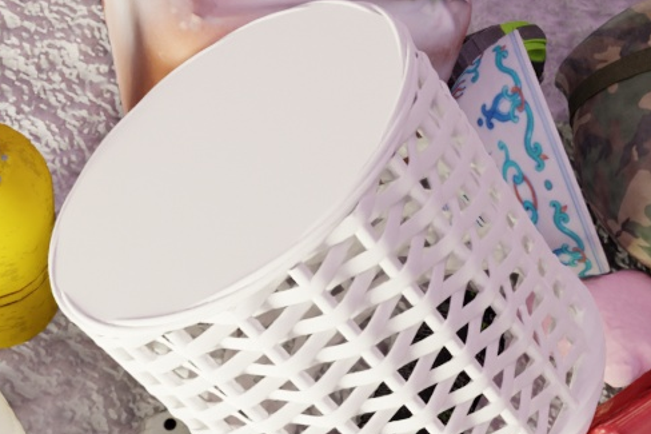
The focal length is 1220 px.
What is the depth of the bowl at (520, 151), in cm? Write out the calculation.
Opposite edges: (501, 26), (574, 271)
True size ≈ 14.4 cm
Apparent size = sqrt((574 - 501)^2 + (271 - 26)^2) = 256 px
Depth = focal length * true size / apparent size = 1220 * 14.4 / 256 = 68.6 cm
